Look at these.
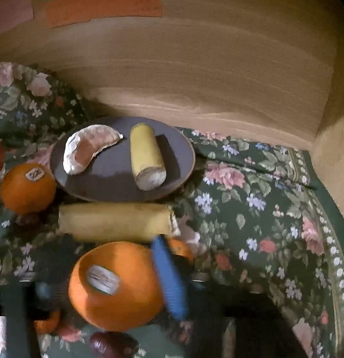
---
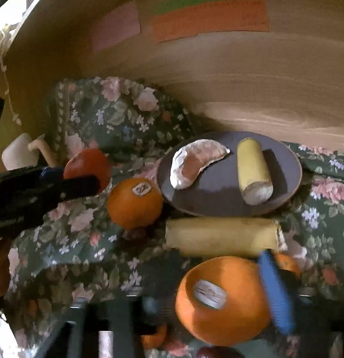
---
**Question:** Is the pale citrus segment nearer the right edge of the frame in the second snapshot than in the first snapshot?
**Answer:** yes

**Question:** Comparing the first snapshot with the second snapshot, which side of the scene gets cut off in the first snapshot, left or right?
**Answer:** left

